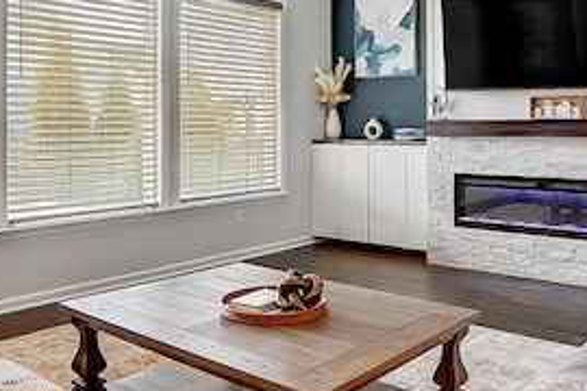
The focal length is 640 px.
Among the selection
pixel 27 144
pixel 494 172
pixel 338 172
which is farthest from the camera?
pixel 338 172

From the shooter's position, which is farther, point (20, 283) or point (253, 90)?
point (253, 90)

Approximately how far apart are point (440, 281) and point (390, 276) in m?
0.39

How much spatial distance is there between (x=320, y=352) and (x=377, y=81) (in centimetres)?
447

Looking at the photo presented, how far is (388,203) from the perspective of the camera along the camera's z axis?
584cm

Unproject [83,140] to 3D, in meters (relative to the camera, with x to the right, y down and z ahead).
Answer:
(-1.44, -0.40, 4.50)

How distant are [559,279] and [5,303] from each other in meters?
3.83

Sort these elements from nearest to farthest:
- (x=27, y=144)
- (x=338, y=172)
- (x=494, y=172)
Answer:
(x=27, y=144)
(x=494, y=172)
(x=338, y=172)

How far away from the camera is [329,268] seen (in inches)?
209

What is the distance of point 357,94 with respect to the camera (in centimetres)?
641

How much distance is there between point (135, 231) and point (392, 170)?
2334mm

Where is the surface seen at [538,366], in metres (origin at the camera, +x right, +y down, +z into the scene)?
(1.19, 0.82, 3.09)

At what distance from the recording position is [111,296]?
9.47ft

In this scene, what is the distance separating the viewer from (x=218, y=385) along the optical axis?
9.61 feet

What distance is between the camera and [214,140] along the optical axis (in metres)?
5.43

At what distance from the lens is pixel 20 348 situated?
3.49 meters

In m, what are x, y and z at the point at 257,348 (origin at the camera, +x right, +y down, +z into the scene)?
(-0.11, 0.51, 2.21)

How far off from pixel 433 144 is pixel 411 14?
136cm

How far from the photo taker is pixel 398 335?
2.29 meters

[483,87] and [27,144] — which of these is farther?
[483,87]

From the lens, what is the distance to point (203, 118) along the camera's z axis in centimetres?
532

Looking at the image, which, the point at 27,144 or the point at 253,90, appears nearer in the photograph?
the point at 27,144

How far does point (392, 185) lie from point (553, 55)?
184 cm
